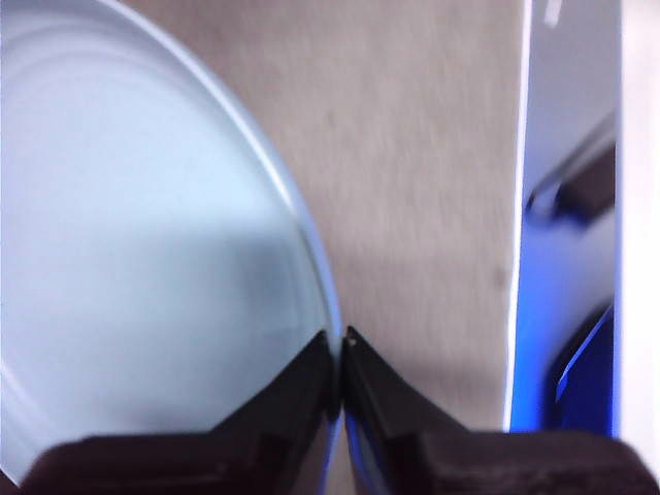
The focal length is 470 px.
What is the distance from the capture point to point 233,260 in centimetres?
14.8

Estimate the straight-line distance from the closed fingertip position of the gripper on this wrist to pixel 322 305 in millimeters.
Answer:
17

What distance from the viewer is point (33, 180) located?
16.2 cm

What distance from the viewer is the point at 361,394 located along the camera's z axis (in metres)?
0.093

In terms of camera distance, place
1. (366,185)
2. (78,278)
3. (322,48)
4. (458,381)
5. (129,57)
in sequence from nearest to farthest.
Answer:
(129,57), (78,278), (458,381), (366,185), (322,48)

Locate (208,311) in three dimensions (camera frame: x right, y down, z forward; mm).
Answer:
(-43, 21, 155)

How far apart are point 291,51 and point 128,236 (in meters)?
0.260

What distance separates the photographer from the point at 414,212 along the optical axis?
0.291 metres

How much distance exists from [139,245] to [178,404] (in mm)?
58

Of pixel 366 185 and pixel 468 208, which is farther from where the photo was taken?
pixel 366 185

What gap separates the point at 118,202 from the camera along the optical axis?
154 mm

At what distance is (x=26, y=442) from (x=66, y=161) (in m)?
0.115

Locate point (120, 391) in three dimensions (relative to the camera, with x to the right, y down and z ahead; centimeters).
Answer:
(-8.1, 5.3, 17.4)

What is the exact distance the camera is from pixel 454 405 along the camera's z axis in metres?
0.253

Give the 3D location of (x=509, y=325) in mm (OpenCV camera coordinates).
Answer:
(93, 42, 253)

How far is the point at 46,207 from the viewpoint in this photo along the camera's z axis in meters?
0.163

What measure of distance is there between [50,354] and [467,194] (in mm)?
226

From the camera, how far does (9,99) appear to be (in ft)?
0.509

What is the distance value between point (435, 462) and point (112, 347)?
5.92 inches

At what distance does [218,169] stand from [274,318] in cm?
5.0

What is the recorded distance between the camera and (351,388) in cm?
10.5

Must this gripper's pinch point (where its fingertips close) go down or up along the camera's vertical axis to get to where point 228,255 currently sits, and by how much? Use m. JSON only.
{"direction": "up", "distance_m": 0.025}

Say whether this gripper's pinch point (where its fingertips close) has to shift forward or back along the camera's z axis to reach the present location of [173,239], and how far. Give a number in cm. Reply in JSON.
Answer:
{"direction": "forward", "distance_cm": 1.9}

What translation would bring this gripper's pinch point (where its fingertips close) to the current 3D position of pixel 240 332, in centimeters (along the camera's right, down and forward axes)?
(-3.2, 0.1, 2.1)

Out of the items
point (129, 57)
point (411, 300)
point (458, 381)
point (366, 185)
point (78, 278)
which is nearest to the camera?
point (129, 57)

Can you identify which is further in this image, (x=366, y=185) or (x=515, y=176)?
(x=366, y=185)
